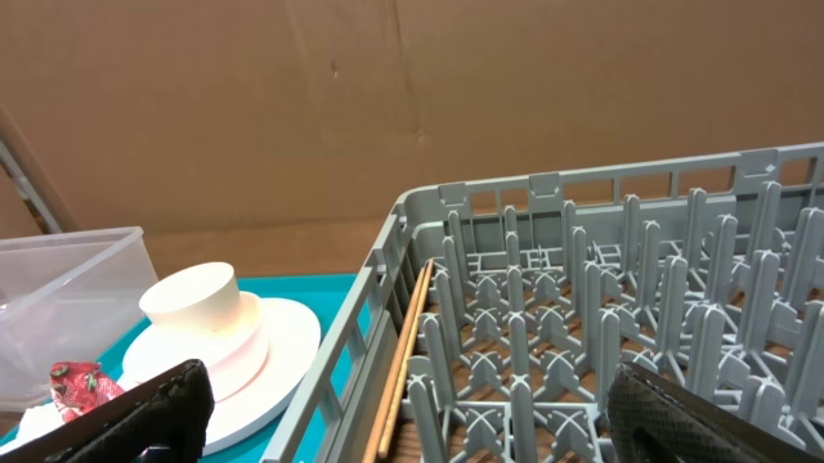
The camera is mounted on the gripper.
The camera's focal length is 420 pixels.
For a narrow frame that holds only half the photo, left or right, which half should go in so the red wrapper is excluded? right
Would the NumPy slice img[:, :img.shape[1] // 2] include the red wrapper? yes
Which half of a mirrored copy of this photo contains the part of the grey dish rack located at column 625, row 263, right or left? left
